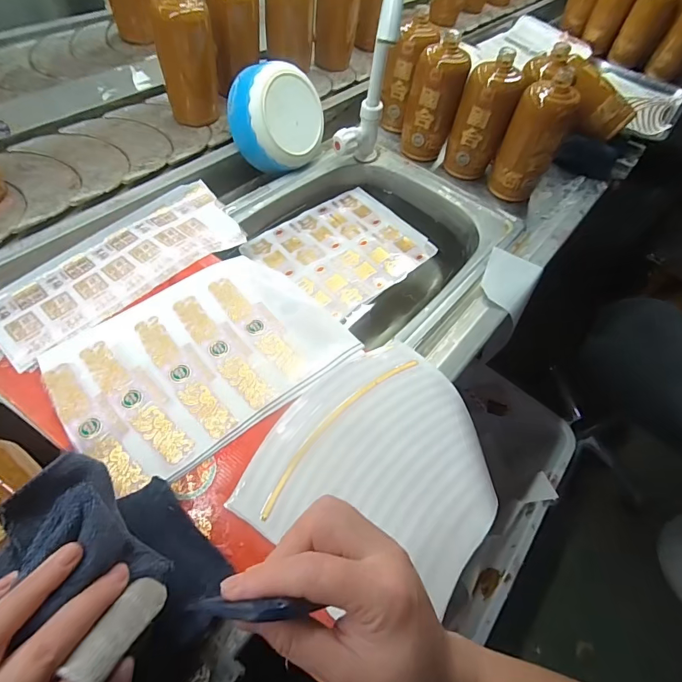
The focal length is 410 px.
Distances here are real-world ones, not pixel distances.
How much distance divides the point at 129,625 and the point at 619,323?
109.5 centimetres

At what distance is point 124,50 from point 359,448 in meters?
0.920

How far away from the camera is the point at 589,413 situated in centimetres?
118.4

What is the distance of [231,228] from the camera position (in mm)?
586

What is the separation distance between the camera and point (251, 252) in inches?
24.66

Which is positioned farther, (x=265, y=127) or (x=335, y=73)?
(x=335, y=73)

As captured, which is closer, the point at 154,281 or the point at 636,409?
the point at 154,281

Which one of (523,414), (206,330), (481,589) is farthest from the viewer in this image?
(523,414)

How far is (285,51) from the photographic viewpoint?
2.385ft

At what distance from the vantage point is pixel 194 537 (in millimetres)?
348

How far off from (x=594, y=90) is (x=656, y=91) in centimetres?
45.8

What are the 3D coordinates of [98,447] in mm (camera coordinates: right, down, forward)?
(-236, 103, 390)

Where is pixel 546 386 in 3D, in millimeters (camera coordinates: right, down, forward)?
(699, 154, 1428)

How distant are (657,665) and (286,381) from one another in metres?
1.328

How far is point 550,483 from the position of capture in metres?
0.867

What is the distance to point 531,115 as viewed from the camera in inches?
23.89

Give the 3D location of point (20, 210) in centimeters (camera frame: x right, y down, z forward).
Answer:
(-42.6, -17.3, 52.3)

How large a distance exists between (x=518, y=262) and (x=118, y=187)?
1.905 feet

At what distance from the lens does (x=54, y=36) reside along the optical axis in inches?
30.45

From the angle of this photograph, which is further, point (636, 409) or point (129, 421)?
point (636, 409)

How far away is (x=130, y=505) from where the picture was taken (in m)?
0.337

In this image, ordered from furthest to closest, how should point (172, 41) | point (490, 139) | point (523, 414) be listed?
point (523, 414) > point (490, 139) > point (172, 41)

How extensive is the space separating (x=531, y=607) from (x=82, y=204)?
131.5 centimetres
